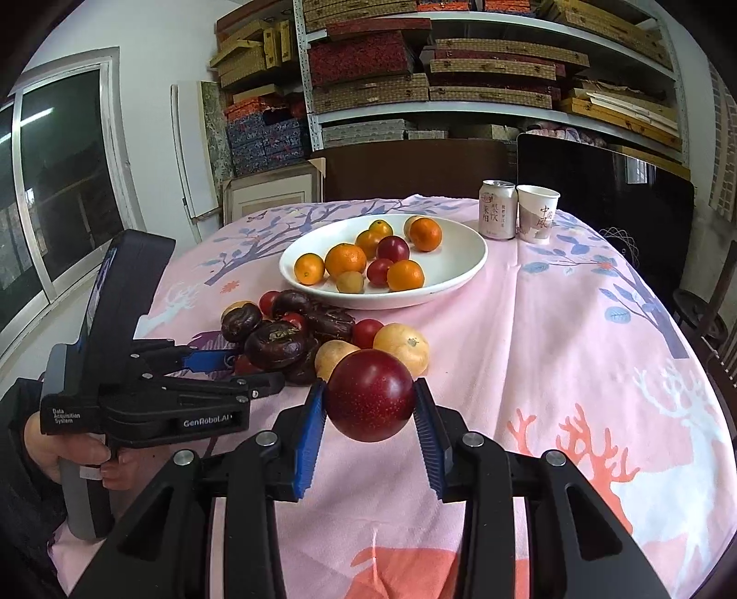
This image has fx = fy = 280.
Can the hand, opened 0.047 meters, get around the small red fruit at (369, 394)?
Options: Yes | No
Yes
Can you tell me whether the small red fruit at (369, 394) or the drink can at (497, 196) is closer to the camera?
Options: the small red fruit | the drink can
the small red fruit
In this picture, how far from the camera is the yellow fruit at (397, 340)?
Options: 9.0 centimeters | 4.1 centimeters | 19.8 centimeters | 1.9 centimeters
19.8 centimeters
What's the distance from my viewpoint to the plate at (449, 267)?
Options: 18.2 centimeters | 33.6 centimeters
33.6 centimeters
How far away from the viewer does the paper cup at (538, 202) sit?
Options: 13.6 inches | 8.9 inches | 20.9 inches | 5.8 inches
13.6 inches
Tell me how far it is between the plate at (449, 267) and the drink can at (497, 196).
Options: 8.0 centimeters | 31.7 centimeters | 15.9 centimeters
15.9 centimeters
